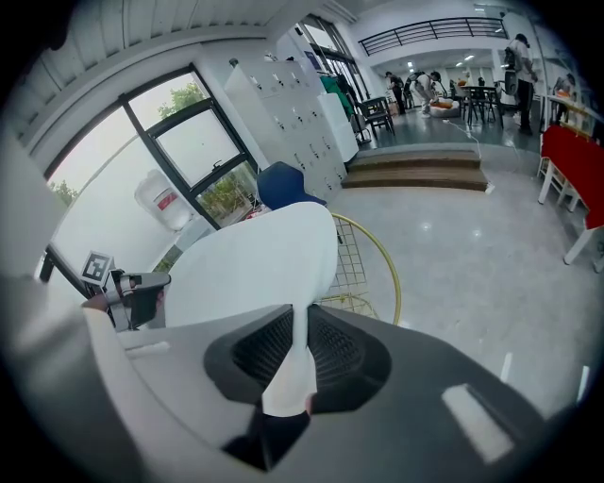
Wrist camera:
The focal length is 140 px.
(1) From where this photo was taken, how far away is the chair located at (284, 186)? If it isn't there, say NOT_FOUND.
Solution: About 122cm
